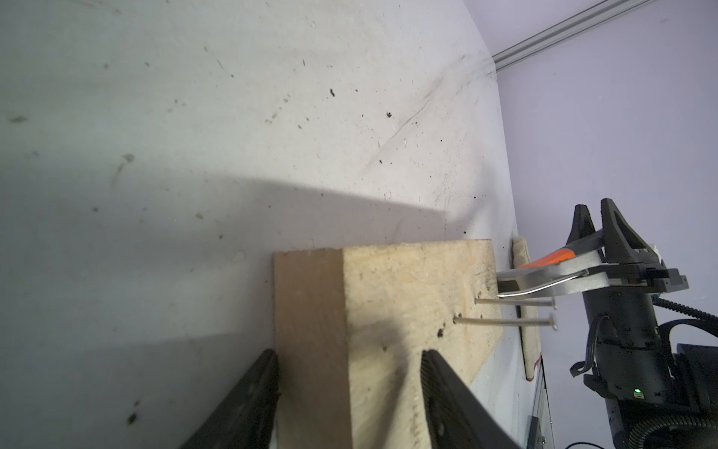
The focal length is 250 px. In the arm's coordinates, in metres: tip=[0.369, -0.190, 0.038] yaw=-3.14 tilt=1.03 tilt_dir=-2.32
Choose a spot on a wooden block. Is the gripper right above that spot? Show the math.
Wooden block: at (367, 304)
Going straight down, the gripper lands at: (353, 364)
Gap right in the picture ~ -0.009 m (measured in the arm's xy plane; from this camera angle, the point appears right of the landing spot)
Gap up in the picture ~ 0.022 m
Picture right, in the arm's axes = (cos(yaw), sin(yaw)) = (cos(-3.14), sin(-3.14)) = (-1.000, -0.002)
Picture up, in the arm's axes = (-sin(yaw), cos(yaw)) = (0.002, -1.000)
Move = gap right * picture right + gap up * picture up = -0.009 * (-1.000, -0.002) + 0.022 * (0.002, -1.000) = (0.009, -0.022) m
Target = tip + move = (0.369, -0.190) + (0.009, -0.022) = (0.378, -0.212) m
Distance to move = sqrt(0.009**2 + (-0.022)**2) = 0.024 m
Lined up (within 0.02 m)? 0.024 >= 0.02, so no
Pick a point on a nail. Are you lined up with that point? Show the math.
Nail: at (465, 321)
Going straight down, the gripper lands at: (353, 364)
Gap right in the picture ~ 0.079 m
Gap up in the picture ~ 0.007 m
Picture right, in the arm's axes = (cos(yaw), sin(yaw)) = (cos(-3.14), sin(-3.14)) = (-1.000, -0.002)
Picture up, in the arm's axes = (-sin(yaw), cos(yaw)) = (0.002, -1.000)
Move = gap right * picture right + gap up * picture up = 0.079 * (-1.000, -0.002) + 0.007 * (0.002, -1.000) = (-0.079, -0.007) m
Target = tip + move = (0.369, -0.190) + (-0.079, -0.007) = (0.290, -0.197) m
Distance to move = sqrt((-0.079)**2 + (-0.007)**2) = 0.079 m
Lined up (within 0.02 m)? 0.079 >= 0.02, so no
